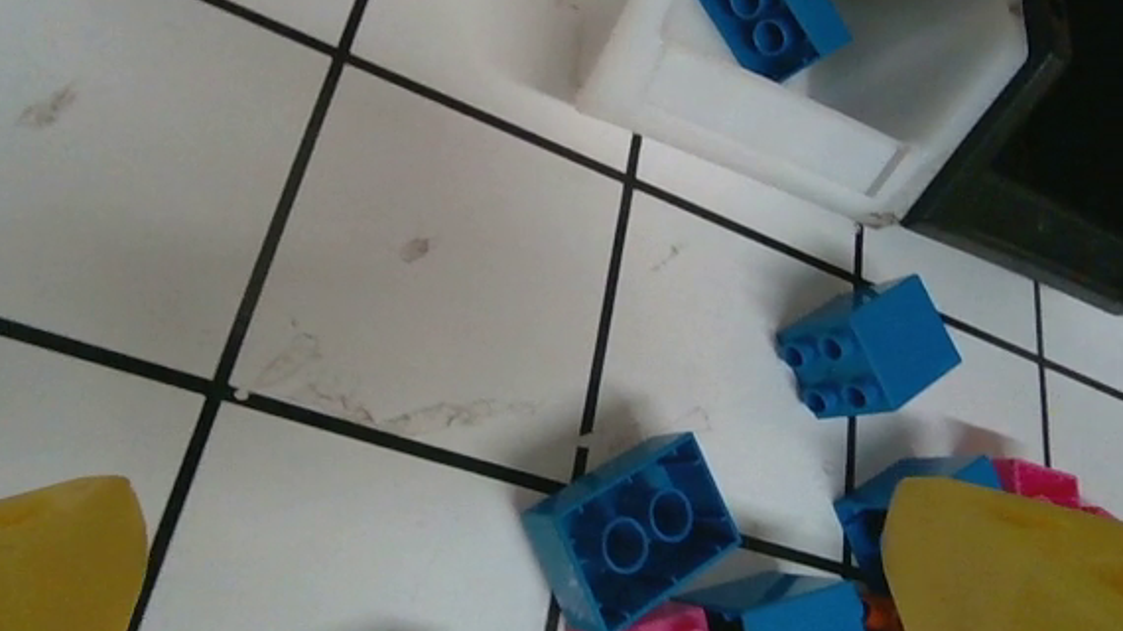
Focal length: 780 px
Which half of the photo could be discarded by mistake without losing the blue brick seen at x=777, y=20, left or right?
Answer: left
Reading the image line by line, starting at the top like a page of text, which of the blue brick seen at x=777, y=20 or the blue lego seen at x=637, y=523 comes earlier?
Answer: the blue brick
